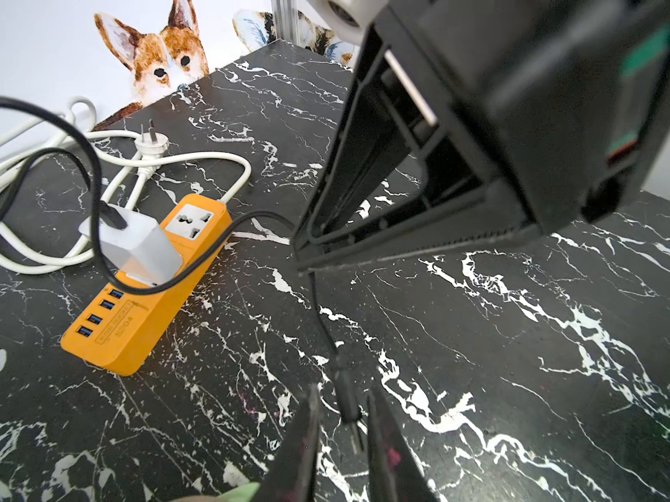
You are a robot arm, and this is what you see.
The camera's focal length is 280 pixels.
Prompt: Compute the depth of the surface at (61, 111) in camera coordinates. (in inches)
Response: Roughly 14.8 inches

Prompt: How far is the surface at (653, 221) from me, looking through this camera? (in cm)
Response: Roughly 33.0 centimeters

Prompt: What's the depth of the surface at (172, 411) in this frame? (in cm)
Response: Roughly 22.1 centimeters

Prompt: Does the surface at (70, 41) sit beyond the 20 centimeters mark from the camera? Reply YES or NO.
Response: YES

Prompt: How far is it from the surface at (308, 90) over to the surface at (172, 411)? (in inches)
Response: Roughly 17.3 inches

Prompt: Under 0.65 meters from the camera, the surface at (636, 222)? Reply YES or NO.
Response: YES

